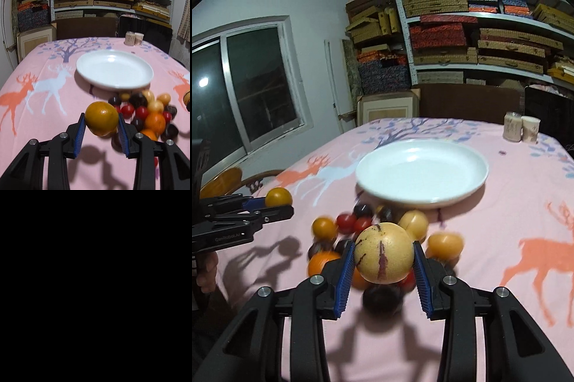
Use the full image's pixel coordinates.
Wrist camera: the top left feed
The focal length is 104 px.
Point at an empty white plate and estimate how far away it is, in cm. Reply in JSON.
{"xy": [115, 69], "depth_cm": 35.6}
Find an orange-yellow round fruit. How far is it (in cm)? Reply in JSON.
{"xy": [101, 118], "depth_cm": 9.6}
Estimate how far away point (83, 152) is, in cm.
15.6
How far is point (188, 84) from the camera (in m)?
0.335
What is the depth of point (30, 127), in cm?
17.4
